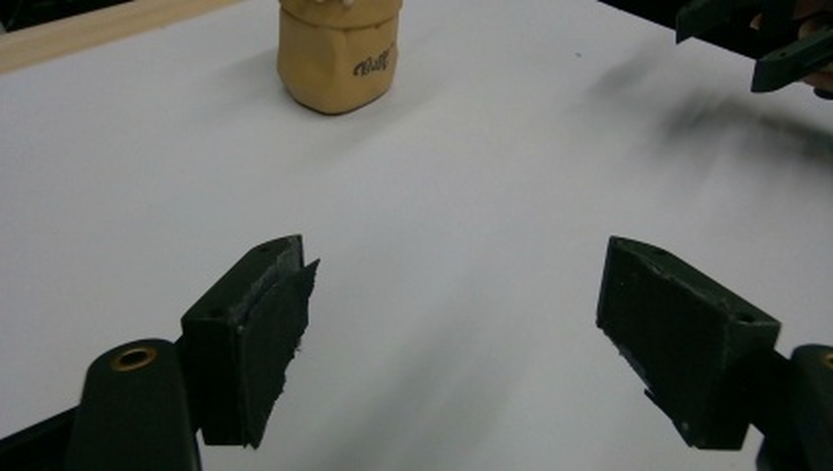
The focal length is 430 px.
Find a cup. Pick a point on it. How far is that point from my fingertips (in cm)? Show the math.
Where the fingertips would meet: at (453, 264), depth ~ 11.4 cm
Cup: at (338, 59), depth ~ 26.3 cm
Ahead = object depth - fingertip depth = 26.3 - 11.4 = 14.9 cm
Right of the fingertips ~ -5.8 cm
Down from the fingertips ~ -11.6 cm
Total distance = sqrt(ahead**2 + right**2 + down**2) = sqrt(14.9**2 + (-5.8)**2 + (-11.6)**2) = 19.8 cm
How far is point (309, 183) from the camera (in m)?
0.25
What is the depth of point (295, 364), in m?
0.19
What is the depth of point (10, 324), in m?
0.18
